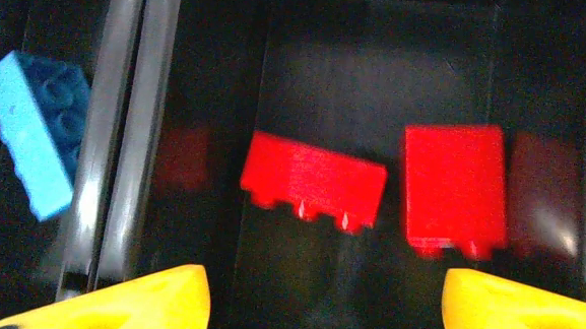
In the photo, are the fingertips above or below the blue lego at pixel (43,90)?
The fingertips appear below the blue lego at pixel (43,90) in the photo.
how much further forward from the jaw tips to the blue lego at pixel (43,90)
About 7.7 centimetres, forward only.
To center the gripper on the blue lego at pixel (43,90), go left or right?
I'd say left.
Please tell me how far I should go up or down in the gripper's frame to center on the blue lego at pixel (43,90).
Move 2.3 centimetres up.
